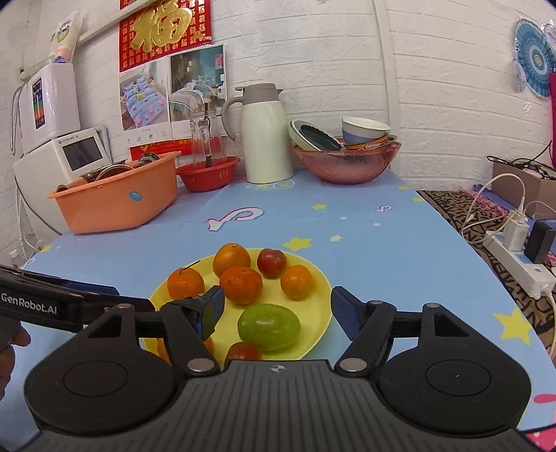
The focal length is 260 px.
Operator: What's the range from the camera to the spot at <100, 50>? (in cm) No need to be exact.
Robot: around 62 cm
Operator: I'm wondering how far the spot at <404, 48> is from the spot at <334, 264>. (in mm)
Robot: around 671 mm
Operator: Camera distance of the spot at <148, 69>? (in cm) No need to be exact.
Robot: around 64 cm
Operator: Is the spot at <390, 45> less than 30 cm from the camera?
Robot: no
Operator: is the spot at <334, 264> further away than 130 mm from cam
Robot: yes
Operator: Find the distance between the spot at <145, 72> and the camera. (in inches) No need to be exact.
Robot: around 26 in
